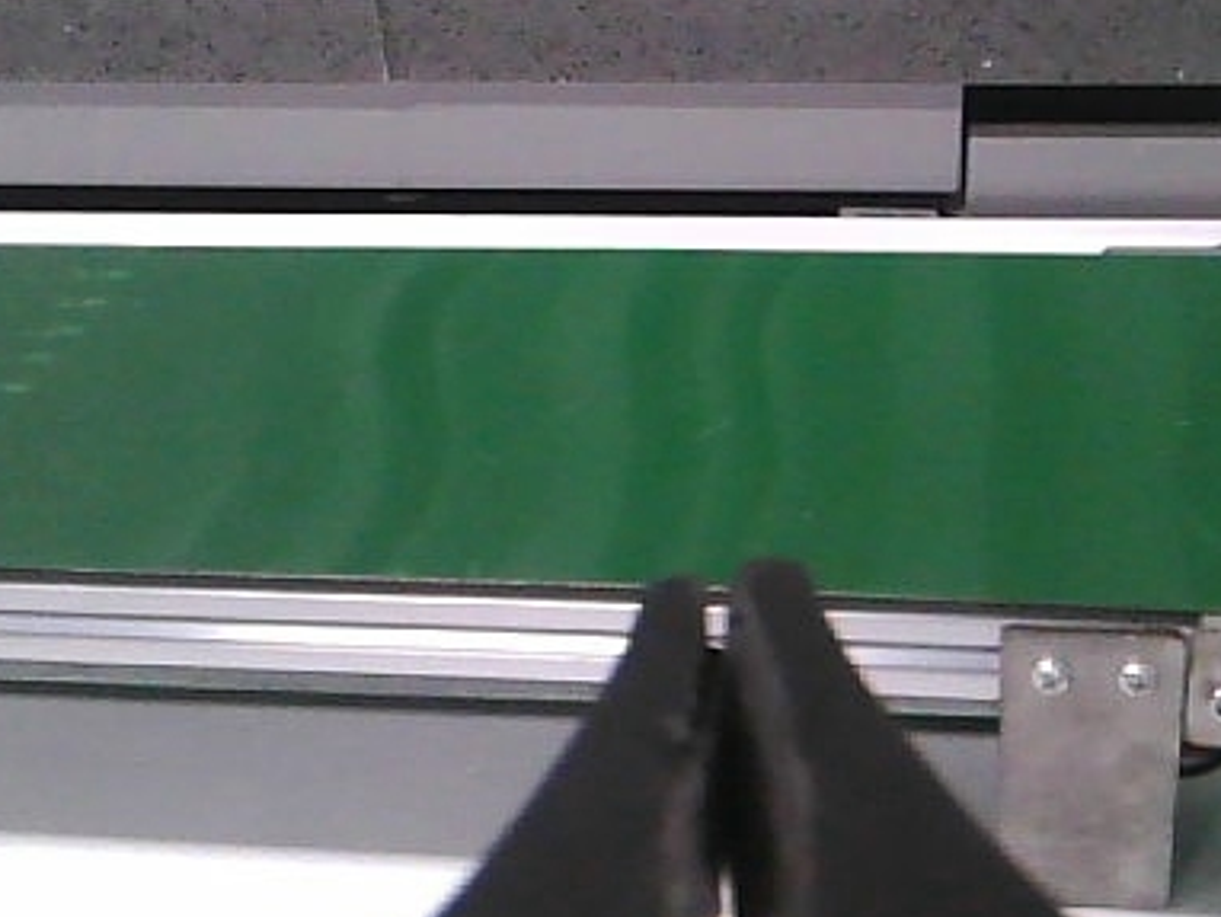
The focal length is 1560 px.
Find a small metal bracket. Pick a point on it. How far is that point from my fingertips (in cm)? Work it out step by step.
Where the fingertips would meet: at (744, 688), depth ≈ 11.7 cm
Small metal bracket: at (1088, 694), depth ≈ 29.3 cm
Forward = object depth - fingertip depth = 29.3 - 11.7 = 17.6 cm
Right of the fingertips ≈ 6.5 cm
Down from the fingertips ≈ 4.9 cm
Distance = sqrt(forward^2 + right^2 + down^2) = sqrt(17.6^2 + 6.5^2 + 4.9^2) = 19.4 cm
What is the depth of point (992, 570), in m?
0.305
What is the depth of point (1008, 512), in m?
0.321
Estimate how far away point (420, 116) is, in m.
0.614
